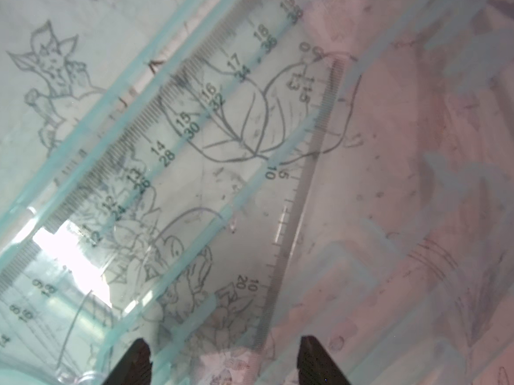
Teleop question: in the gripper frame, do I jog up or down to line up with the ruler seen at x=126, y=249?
up
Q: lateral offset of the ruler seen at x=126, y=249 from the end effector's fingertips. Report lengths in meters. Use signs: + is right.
-0.033
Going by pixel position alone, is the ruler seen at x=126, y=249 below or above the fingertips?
above
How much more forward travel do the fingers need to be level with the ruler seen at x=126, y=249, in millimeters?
15
